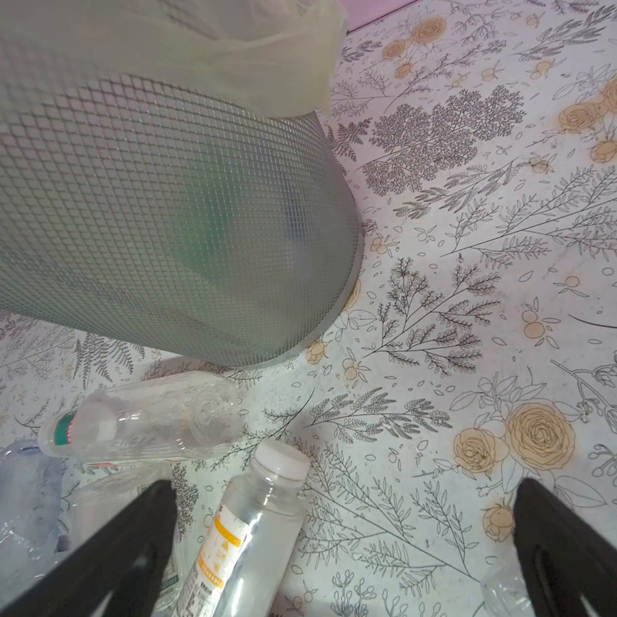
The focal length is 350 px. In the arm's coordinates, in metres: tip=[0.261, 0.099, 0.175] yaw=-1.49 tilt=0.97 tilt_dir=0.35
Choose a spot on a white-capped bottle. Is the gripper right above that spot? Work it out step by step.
White-capped bottle: pixel (235, 576)
Where the gripper would land: (437, 494)
Offset right in the picture ≈ -0.121 m
Offset up in the picture ≈ -0.043 m
Picture right, in the arm's axes = (cos(yaw), sin(yaw)) = (cos(-1.49), sin(-1.49)) = (0.081, -0.997)
Picture up, in the arm's axes = (-sin(yaw), cos(yaw)) = (0.997, 0.081)
Move = offset right · picture right + offset up · picture up = -0.121 · (0.081, -0.997) + (-0.043) · (0.997, 0.081) = (-0.053, 0.117) m
Target = tip + move = (0.261, 0.099) + (-0.053, 0.117) = (0.208, 0.216) m
Length of the move = √((-0.053)² + 0.117²) = 0.128 m
Lined up (within 0.02 m)? 0.128 ≥ 0.02, so no
